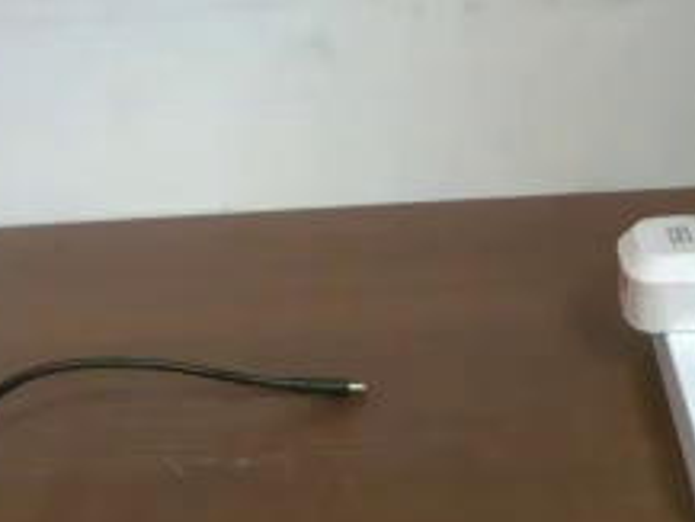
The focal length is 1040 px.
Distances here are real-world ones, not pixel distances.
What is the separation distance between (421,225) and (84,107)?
0.207m

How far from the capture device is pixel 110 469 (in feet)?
1.386

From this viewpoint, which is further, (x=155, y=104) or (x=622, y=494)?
(x=155, y=104)

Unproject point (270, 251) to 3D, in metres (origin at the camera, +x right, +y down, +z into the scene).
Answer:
(-0.041, -0.005, 0.591)

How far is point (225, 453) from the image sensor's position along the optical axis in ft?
1.389

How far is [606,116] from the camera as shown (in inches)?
23.22

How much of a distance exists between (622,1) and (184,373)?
305 millimetres

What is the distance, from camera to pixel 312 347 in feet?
1.606

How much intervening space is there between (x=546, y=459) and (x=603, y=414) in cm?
3.7

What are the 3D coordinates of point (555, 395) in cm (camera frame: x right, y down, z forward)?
(8.8, 5.7, 42.8)

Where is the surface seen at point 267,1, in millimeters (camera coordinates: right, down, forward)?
(-42, -142, 586)

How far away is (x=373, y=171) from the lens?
0.622 metres

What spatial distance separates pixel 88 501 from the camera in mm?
405

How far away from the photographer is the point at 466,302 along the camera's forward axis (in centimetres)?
51.0

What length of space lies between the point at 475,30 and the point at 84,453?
0.308m

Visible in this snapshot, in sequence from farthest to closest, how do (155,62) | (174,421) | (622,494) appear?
1. (155,62)
2. (174,421)
3. (622,494)

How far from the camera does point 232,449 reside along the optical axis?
1.387 ft

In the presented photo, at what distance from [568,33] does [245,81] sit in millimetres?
185

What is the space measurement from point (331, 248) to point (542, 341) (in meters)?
0.158

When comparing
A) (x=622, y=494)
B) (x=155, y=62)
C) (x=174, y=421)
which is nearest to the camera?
(x=622, y=494)

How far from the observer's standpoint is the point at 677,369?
0.391m

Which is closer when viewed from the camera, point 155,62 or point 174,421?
point 174,421
